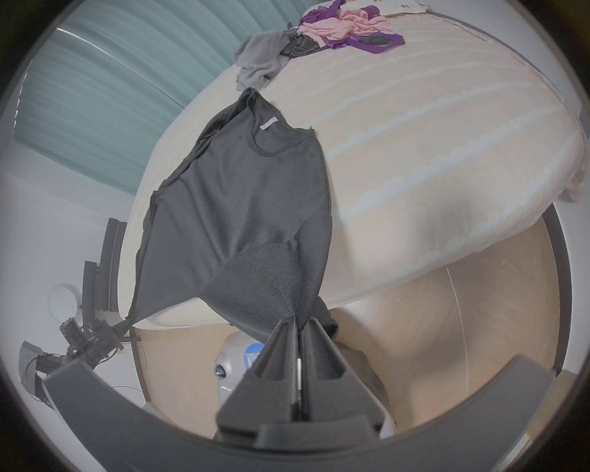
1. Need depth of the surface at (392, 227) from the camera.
5.1 inches.
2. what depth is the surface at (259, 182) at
8.3 inches.
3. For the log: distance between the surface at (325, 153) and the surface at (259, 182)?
3.8 inches.
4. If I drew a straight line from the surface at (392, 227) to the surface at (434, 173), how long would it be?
2.8 inches.
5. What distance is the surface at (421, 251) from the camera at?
4.7 inches.
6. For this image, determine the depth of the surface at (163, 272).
11.2 inches.
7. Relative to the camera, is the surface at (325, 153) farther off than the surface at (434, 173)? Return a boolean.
True
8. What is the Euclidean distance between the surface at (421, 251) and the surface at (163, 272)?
17.2 inches.
